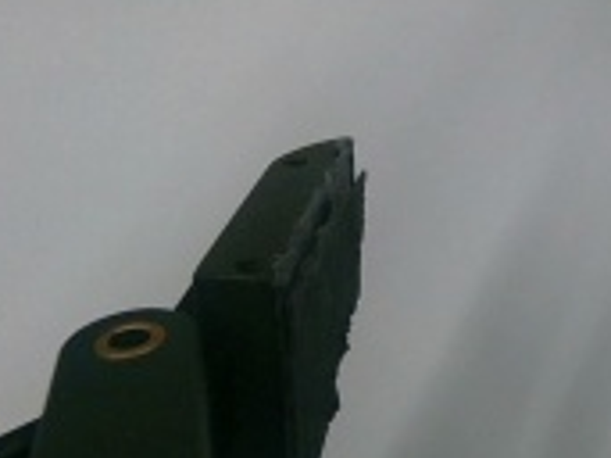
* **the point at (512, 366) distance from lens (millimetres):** 181
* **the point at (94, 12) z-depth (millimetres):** 252
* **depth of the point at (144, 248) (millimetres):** 212
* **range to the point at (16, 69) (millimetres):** 246
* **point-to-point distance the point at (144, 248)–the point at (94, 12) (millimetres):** 85
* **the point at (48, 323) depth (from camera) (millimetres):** 207
